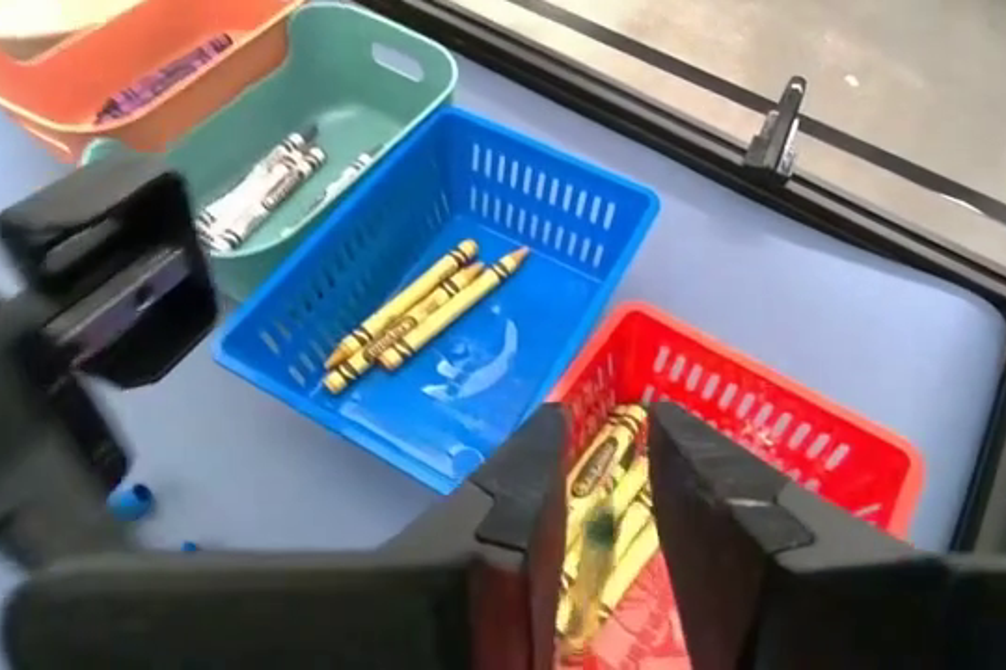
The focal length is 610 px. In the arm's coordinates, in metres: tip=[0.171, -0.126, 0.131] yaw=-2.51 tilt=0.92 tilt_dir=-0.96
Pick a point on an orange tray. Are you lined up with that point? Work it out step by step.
Orange tray: at (51, 90)
Spot straight below the gripper: (567, 578)
Gap right in the picture ≈ -0.269 m
Gap up in the picture ≈ 0.227 m
Picture right, in the arm's axes = (cos(yaw), sin(yaw)) = (cos(-2.51), sin(-2.51)) = (-0.807, -0.590)
Picture up, in the arm's axes = (-sin(yaw), cos(yaw)) = (0.590, -0.807)
Move = gap right × picture right + gap up × picture up = -0.269 × (-0.807, -0.590) + 0.227 × (0.590, -0.807) = (0.351, -0.024) m
Goal = tip + move = (0.171, -0.126) + (0.351, -0.024) = (0.522, -0.150) m
Distance to move = √(0.351² + (-0.024)²) = 0.352 m
Lined up (within 0.02 m)? 0.352 ≥ 0.02, so no
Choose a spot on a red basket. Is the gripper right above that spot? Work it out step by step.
Red basket: at (651, 361)
Spot straight below the gripper: (567, 578)
Gap right in the picture ≈ 0.031 m
Gap up in the picture ≈ 0.073 m
Picture right, in the arm's axes = (cos(yaw), sin(yaw)) = (cos(-2.51), sin(-2.51)) = (-0.807, -0.590)
Picture up, in the arm's axes = (-sin(yaw), cos(yaw)) = (0.590, -0.807)
Move = gap right × picture right + gap up × picture up = 0.031 × (-0.807, -0.590) + 0.073 × (0.590, -0.807) = (0.018, -0.077) m
Goal = tip + move = (0.171, -0.126) + (0.018, -0.077) = (0.189, -0.203) m
Distance to move = √(0.018² + (-0.077)²) = 0.079 m
Lined up (within 0.02 m)? 0.079 ≥ 0.02, so no
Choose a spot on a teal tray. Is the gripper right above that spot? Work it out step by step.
Teal tray: at (364, 77)
Spot straight below the gripper: (567, 578)
Gap right in the picture ≈ -0.111 m
Gap up in the picture ≈ 0.250 m
Picture right, in the arm's axes = (cos(yaw), sin(yaw)) = (cos(-2.51), sin(-2.51)) = (-0.807, -0.590)
Picture up, in the arm's axes = (-sin(yaw), cos(yaw)) = (0.590, -0.807)
Move = gap right × picture right + gap up × picture up = -0.111 × (-0.807, -0.590) + 0.250 × (0.590, -0.807) = (0.237, -0.136) m
Goal = tip + move = (0.171, -0.126) + (0.237, -0.136) = (0.408, -0.262) m
Distance to move = √(0.237² + (-0.136)²) = 0.273 m
Lined up (within 0.02 m)? 0.273 ≥ 0.02, so no
